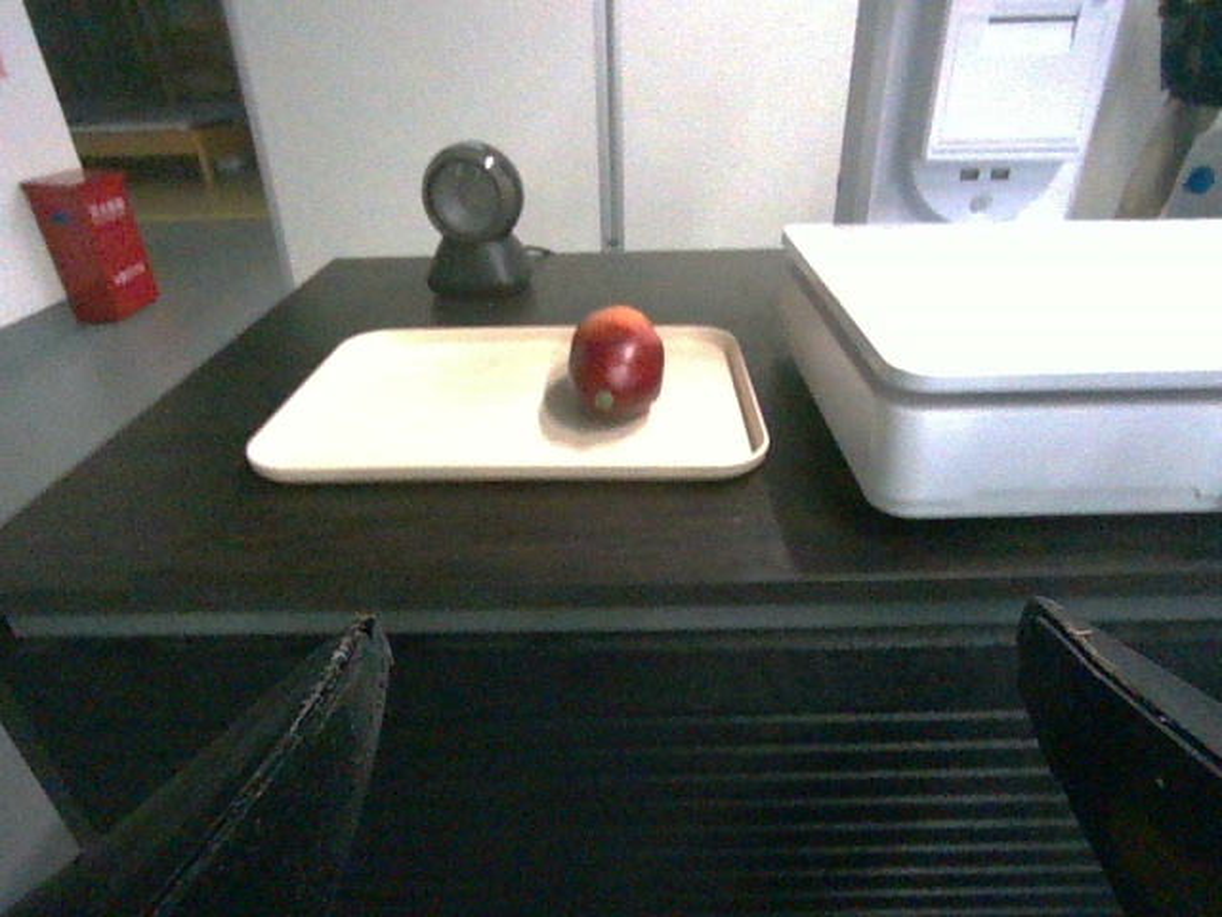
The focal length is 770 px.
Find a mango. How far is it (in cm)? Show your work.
Pixel: (615, 362)
Edges: (569, 362), (663, 362)
Apparent size = 663 - 569 = 94 px
Actual size: about 5.8 cm
Distance from the camera = focal length * actual size / apparent size = 770 * 5.8 / 94 = 47.5 cm
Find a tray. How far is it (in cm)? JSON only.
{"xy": [442, 409], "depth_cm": 51.3}
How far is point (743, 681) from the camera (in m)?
0.37
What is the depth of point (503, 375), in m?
0.56
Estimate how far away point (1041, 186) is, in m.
0.63
